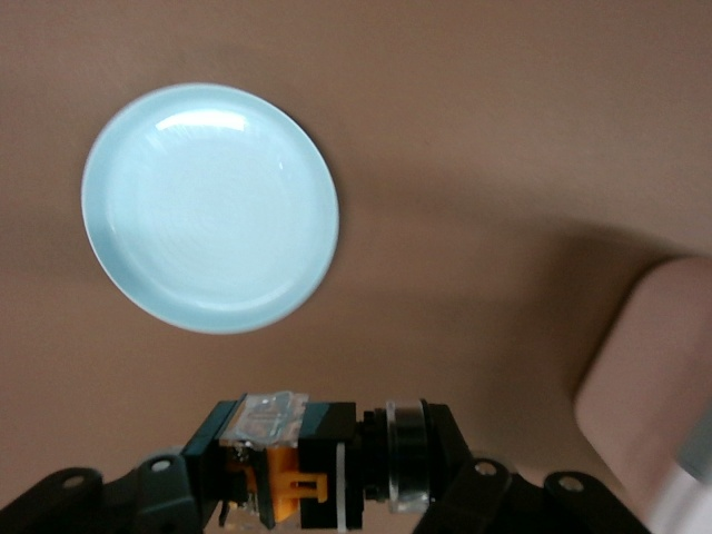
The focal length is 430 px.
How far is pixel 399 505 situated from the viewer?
0.129m

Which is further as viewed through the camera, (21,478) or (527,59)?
(21,478)

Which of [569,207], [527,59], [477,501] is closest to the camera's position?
[477,501]

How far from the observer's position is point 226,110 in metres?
0.309

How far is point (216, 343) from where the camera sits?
371 millimetres

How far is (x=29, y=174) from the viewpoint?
1.036ft

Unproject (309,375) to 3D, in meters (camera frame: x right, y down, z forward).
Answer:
(-0.045, 0.093, 0.389)

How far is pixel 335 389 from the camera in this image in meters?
0.396

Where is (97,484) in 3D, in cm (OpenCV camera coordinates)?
(-6.4, 5.2, 10.5)

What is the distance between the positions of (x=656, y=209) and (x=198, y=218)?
1.275 ft

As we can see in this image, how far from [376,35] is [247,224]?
17.0 cm

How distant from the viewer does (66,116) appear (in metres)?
0.307

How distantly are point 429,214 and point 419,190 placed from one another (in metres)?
0.021

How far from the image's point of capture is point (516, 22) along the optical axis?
1.048 feet

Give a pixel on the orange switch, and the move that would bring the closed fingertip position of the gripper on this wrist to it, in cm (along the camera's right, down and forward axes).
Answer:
(292, 458), offset (-0.9, -0.8, -3.9)

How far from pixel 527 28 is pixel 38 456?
1.793 ft

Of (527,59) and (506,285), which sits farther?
(506,285)

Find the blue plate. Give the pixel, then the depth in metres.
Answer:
[213, 207], 0.332 metres

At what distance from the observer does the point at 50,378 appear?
0.364 meters
